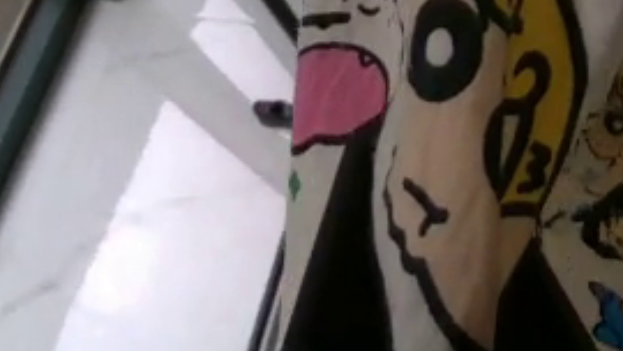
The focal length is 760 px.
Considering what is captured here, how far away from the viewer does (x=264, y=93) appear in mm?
1335

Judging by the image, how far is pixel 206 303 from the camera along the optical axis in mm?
1230

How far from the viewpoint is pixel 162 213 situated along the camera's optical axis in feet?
4.32

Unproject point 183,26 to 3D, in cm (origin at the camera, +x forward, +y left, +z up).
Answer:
(144.1, 24.4, 28.5)

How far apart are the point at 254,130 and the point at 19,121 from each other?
44.9 centimetres

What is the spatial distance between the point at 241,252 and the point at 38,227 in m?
0.40

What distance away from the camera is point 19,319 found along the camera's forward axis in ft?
4.35

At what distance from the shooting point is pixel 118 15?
59.04 inches

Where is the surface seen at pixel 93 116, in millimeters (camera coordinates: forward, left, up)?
(1435, 410, 112)

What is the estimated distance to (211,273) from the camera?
124.6 centimetres

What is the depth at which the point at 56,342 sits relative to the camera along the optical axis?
128.9 cm

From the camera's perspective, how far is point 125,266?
51.21 inches

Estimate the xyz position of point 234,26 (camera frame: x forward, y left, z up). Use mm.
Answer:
(1404, 144, 278)

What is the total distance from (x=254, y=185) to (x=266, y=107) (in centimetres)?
13.6

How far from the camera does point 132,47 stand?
4.797 ft
